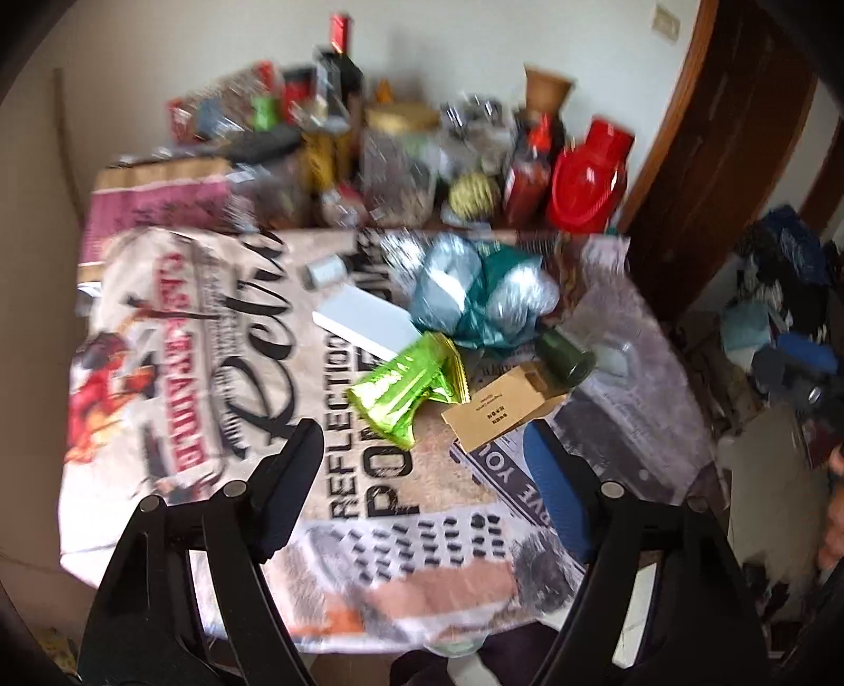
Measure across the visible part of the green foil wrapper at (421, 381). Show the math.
True span ≈ 9.6 cm
Edges: (369, 426), (458, 351)
Span in the image = √((458 - 369)² + (426 - 351)²) = 116 px
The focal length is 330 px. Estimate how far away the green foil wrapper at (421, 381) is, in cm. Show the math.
Distance = focal length · true span / span in the image = 330 · 9.6 / 116 = 27.3 cm
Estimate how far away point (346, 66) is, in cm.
32.3
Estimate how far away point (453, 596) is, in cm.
18.7
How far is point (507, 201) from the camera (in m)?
0.438
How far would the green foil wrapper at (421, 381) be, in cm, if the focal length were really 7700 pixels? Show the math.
Distance = focal length · true span / span in the image = 7700 · 9.6 / 116 = 637.2 cm
